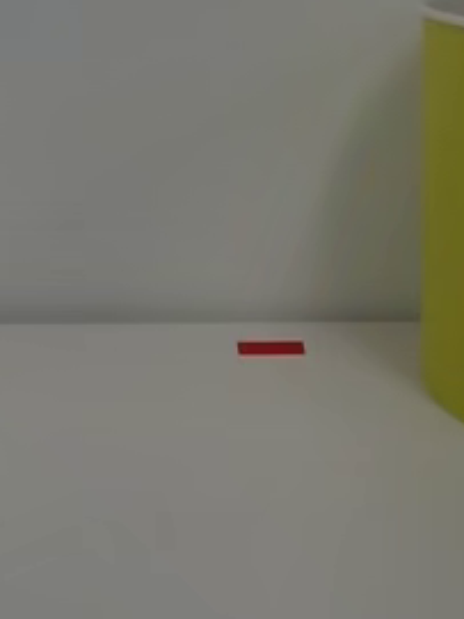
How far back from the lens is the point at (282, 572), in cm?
Around 42.3 centimeters.
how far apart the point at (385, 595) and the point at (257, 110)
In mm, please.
Looks like 333 millimeters.
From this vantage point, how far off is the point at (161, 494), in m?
Its depth is about 0.480 meters.
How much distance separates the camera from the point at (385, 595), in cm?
About 41.1 centimeters.
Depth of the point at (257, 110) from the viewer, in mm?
Looks like 606 millimeters.
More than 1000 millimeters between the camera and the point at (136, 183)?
No.
